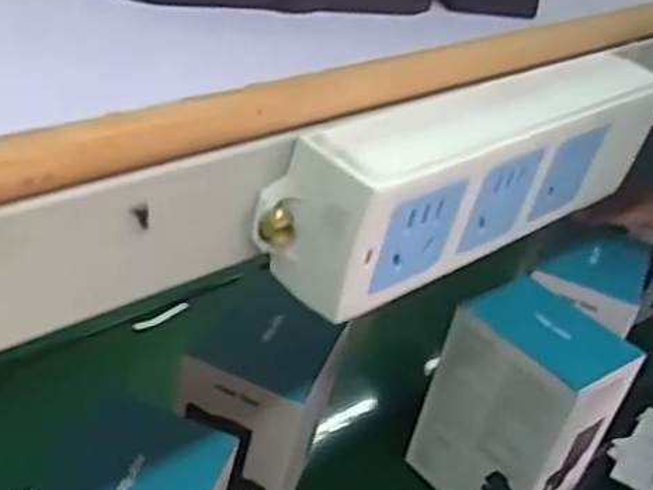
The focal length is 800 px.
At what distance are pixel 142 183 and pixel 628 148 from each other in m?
0.21

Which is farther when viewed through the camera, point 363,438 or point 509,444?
point 363,438

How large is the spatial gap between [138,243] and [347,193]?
0.06m

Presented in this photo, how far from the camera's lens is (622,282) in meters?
0.93

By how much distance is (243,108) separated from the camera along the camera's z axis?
204mm

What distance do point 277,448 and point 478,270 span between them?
289 mm

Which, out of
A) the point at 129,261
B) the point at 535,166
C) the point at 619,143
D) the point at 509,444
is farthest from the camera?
the point at 509,444

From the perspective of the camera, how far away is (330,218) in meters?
0.22

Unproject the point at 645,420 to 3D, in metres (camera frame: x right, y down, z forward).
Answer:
(0.414, 0.230, 1.057)

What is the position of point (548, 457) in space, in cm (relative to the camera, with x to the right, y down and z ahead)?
(21.7, 20.9, 78.5)

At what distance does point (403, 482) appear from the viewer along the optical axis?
943mm

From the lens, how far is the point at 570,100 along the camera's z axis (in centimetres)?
28.0

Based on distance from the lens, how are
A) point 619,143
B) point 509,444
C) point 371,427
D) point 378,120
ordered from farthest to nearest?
point 371,427 → point 509,444 → point 619,143 → point 378,120

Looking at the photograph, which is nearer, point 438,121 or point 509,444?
point 438,121

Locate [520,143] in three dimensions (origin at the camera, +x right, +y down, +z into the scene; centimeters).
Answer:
(5.9, -3.0, 25.1)

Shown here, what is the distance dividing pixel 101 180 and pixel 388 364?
77.2 cm

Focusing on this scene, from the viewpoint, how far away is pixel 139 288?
0.20 m

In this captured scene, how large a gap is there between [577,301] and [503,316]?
123 millimetres

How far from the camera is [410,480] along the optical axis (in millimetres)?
936

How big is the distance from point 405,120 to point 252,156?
1.91 inches

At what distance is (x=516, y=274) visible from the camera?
0.86 meters

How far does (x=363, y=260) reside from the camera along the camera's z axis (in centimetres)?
22.5

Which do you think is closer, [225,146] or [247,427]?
[225,146]
